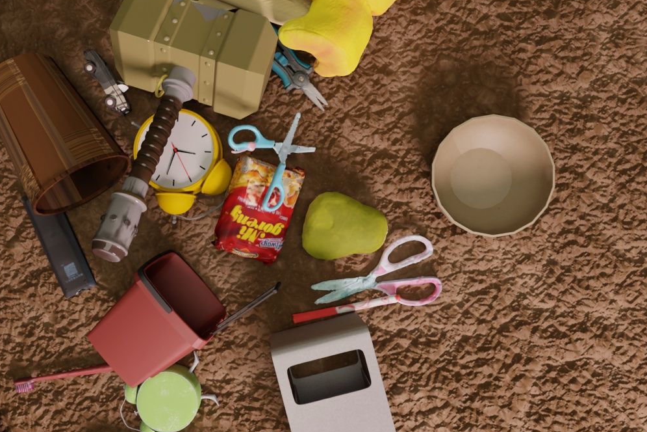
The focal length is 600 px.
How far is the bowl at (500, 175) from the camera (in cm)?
76.3
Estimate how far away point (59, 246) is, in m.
0.78
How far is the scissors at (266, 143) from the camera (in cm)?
73.2
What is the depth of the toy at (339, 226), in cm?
76.8
